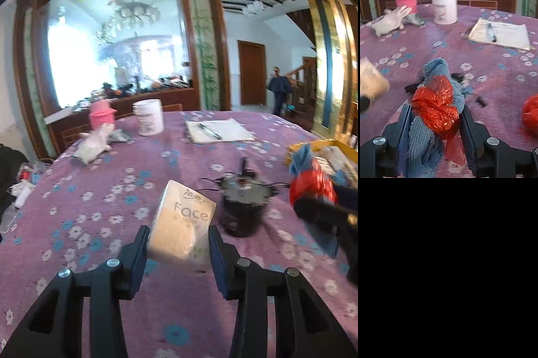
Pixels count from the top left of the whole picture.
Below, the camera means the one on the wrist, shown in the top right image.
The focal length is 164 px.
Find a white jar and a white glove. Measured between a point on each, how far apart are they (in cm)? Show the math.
White jar: at (445, 7), depth: about 52.9 cm
White glove: at (391, 19), depth: about 52.9 cm
Offset across the image: about 18.6 cm
Depth offset = 52.9 - 52.9 = 0.0 cm
Straight-line distance = sqrt(offset across the image^2 + depth offset^2) = sqrt(18.6^2 + 0.0^2) = 18.6 cm
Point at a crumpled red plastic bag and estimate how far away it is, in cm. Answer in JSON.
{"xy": [436, 107], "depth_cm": 10.6}
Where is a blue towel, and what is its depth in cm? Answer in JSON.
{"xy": [421, 139], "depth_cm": 9.5}
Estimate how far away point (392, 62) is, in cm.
36.7
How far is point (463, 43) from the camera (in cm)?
42.2
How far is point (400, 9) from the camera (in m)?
0.535
